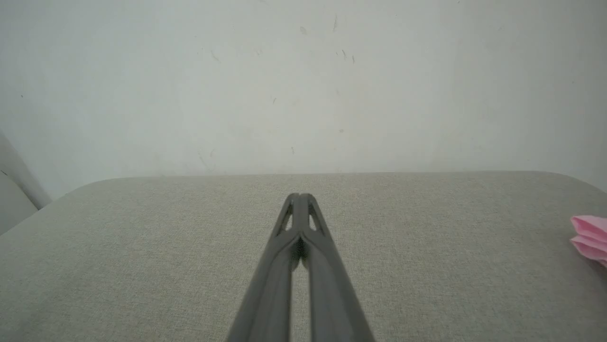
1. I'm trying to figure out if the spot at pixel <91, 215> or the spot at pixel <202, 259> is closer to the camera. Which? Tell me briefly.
The spot at pixel <202, 259>, I think.
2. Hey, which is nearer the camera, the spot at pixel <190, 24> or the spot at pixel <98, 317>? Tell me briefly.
The spot at pixel <98, 317>.
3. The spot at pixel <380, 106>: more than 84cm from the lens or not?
no
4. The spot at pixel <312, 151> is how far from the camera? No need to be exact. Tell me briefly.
Somewhere near 59cm.
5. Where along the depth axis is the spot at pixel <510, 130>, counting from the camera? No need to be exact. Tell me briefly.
I'd estimate 50cm.
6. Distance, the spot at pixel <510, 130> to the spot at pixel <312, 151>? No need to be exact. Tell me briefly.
That's roughly 44cm.
